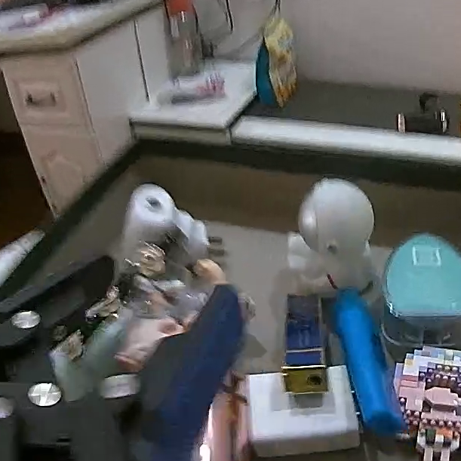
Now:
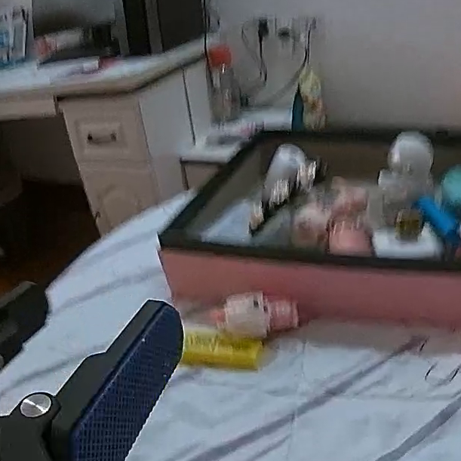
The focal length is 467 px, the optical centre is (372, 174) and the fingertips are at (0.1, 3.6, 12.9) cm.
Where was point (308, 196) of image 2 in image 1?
[149, 299]
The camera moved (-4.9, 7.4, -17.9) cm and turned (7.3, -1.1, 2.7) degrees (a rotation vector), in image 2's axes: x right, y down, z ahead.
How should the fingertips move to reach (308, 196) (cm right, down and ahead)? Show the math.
Same point in image 1: (149, 299)
Lens distortion: large, but it mostly cancels out here
With the camera's turn undone = (149, 299) rotated by (-7.3, 1.1, -2.7) degrees = (158, 375)
Shift in y = 375 - 196 = 179 px
Pixels from centre = 375 - 174 = 201 px
Depth = (focal length × move down - pixels from centre × move ahead) / shift = (467 × 7.4 - 201 × (-17.9)) / 179 = (3455.8 - (-3597.9)) / 179 = 7053.7 / 179 = 39.4 cm
Right of the camera = (x - centre x) × depth / focal length = (308 - 372) × 39.4 / 467 = -5.4 cm
Down from the camera = (y - centre y) × depth / focal length = (196 - 174) × 39.4 / 467 = 1.9 cm
From the fingertips = (right, down, depth) - fingertips = (-5.4, 1.9, 39.4) - (0.1, 3.6, 12.9) = (-5.5, -1.7, 26.5) cm
Would the fingertips close on that exact spot? no
